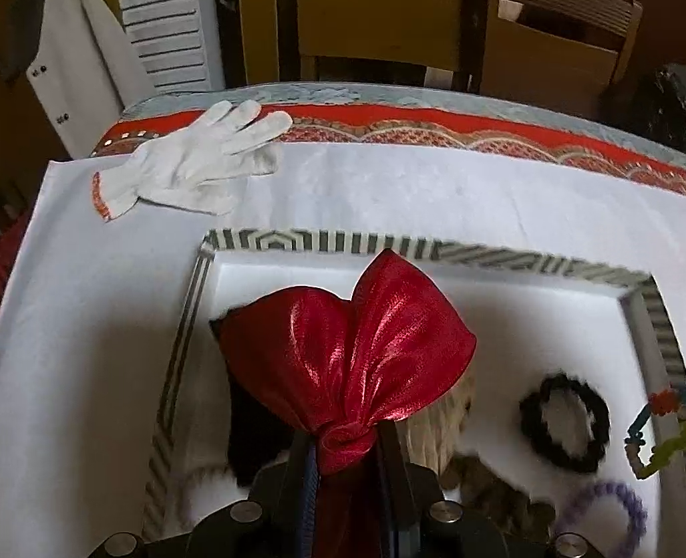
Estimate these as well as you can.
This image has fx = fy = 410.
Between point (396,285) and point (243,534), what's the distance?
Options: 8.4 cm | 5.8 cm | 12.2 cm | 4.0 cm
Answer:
8.4 cm
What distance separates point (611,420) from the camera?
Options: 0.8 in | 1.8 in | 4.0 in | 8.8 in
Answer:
8.8 in
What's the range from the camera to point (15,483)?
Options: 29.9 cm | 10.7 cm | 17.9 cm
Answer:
17.9 cm
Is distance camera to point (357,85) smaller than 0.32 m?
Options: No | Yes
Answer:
No
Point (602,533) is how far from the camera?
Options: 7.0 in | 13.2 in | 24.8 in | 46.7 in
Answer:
7.0 in
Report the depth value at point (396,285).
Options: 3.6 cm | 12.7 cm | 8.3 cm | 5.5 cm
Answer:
12.7 cm
